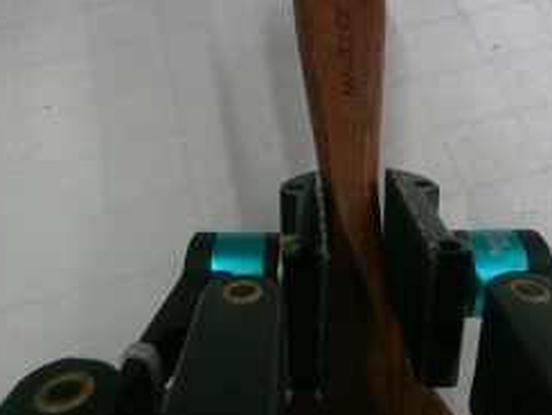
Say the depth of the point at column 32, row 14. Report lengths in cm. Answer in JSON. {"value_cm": 17.0}
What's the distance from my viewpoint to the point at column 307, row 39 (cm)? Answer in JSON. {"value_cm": 10.3}
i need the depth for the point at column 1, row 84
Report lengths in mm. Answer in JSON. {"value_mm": 158}
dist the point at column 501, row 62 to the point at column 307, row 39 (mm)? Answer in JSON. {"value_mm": 75}
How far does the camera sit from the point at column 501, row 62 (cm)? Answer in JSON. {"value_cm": 14.4}
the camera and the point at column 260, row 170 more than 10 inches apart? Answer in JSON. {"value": false}
